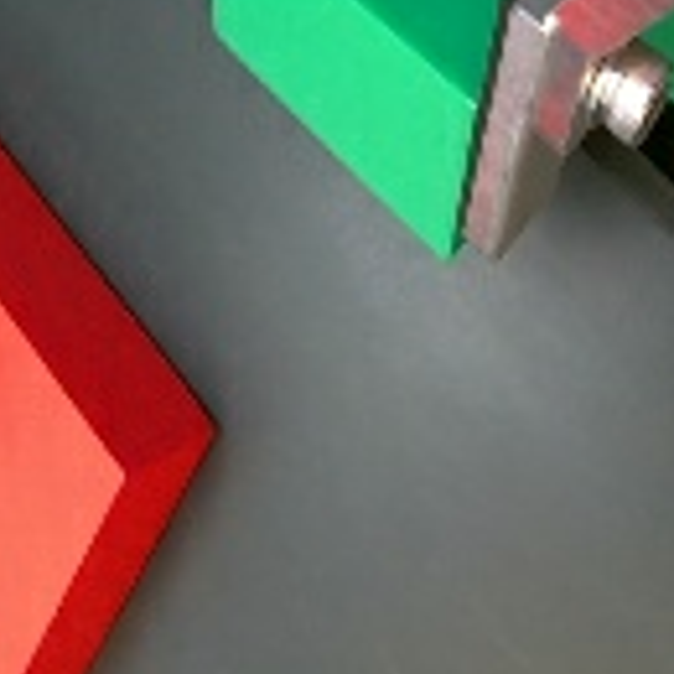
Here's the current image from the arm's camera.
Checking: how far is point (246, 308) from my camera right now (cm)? ~25.8 centimeters
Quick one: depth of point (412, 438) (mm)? ~243 millimeters
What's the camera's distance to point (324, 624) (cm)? ~25.8 centimeters
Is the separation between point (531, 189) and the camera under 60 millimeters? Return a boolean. false
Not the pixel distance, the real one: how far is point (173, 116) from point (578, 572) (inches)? ~6.3 inches
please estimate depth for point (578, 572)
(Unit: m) ~0.230 meters
